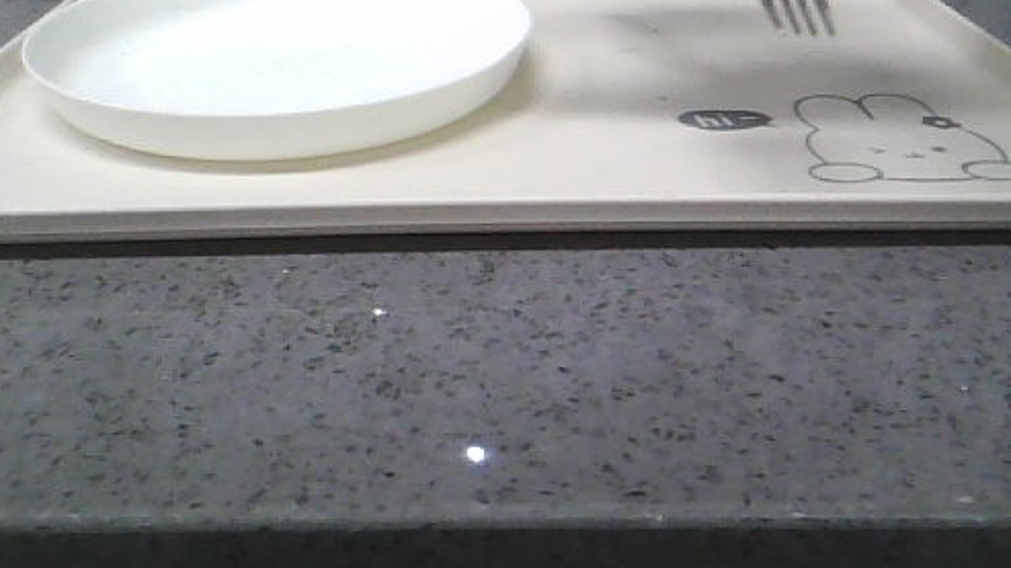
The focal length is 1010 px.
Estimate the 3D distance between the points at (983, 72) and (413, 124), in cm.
21.9
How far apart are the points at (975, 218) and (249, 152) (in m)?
0.207
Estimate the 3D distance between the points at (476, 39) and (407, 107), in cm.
11.9
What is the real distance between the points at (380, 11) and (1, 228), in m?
0.225
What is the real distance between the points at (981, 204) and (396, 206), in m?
0.155
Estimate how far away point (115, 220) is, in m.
0.263
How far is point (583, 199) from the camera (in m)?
0.265
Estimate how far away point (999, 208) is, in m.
0.268
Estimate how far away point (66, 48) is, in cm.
38.3
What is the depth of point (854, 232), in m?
0.277
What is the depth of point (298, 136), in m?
0.302
